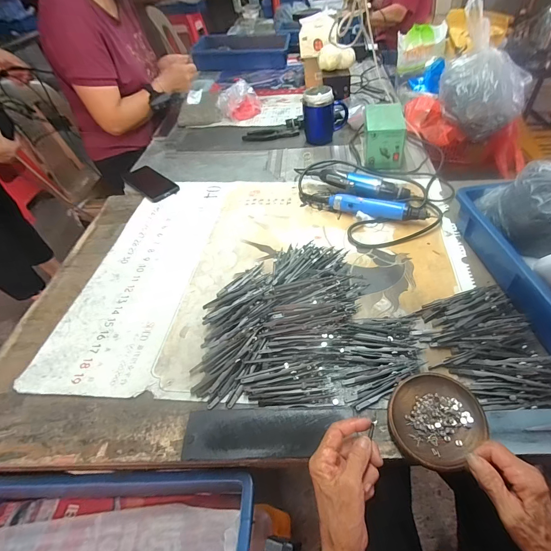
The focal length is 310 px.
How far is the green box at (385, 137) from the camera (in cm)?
79.8
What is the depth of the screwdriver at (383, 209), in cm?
65.9
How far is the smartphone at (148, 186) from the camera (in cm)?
79.0
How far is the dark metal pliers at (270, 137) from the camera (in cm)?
94.4
